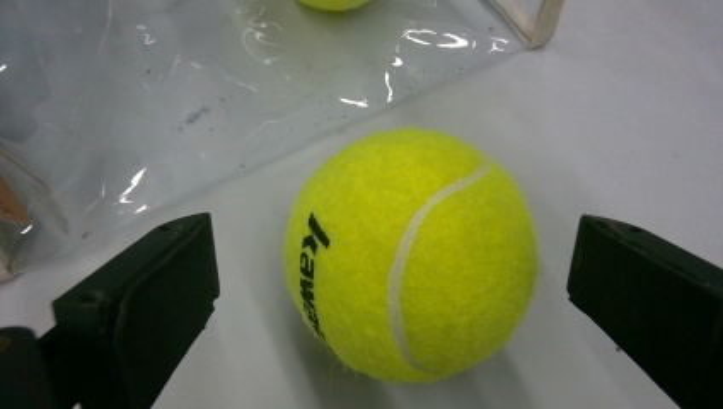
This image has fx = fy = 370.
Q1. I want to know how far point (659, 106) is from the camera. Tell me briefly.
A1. Roughly 0.162 meters from the viewpoint.

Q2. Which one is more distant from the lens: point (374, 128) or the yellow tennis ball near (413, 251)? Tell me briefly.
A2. Point (374, 128).

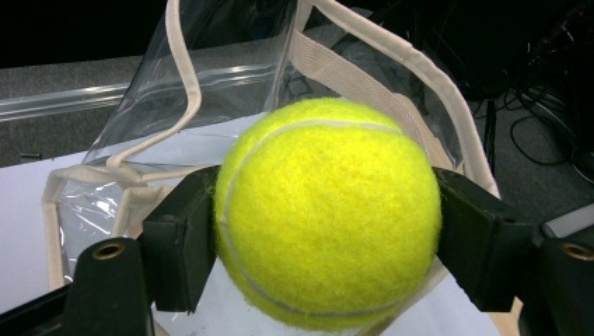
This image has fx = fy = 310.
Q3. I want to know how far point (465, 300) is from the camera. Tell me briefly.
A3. Roughly 0.317 meters from the viewpoint.

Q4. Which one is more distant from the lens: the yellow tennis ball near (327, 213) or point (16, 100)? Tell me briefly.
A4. Point (16, 100).

